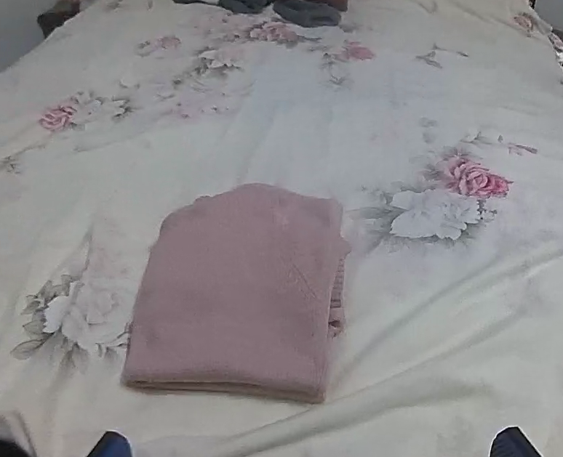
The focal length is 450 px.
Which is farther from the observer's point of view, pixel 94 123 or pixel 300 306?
pixel 94 123

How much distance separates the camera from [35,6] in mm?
1683

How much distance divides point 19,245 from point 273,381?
0.432 meters

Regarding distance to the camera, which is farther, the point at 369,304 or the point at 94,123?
the point at 94,123

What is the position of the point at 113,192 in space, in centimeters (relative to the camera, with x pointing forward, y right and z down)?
(66.0, -25.9, -6.2)

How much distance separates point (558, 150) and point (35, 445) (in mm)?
975

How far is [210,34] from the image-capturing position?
116.8 centimetres

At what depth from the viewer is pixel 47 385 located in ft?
1.371

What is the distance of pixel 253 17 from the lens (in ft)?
4.104

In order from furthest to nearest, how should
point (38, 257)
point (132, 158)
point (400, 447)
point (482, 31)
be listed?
point (482, 31) > point (132, 158) > point (38, 257) > point (400, 447)

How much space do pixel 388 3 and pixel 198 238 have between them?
50.02 inches

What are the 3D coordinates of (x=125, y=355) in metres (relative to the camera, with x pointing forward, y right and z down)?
(0.454, -0.173, 0.134)

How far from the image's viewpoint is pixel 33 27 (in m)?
1.748

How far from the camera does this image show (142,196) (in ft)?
2.151

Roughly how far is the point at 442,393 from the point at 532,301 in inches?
7.47

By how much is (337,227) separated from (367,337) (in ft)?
0.447

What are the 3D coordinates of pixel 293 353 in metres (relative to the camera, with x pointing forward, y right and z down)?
(0.420, 0.011, 0.120)

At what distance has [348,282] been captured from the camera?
519 millimetres

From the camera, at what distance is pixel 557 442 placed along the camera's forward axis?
354 mm

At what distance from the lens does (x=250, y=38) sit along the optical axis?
113.4 cm

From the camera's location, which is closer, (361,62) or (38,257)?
(38,257)

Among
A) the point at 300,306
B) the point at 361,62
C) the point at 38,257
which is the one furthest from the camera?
the point at 361,62

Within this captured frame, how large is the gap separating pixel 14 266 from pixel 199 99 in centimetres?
51.7
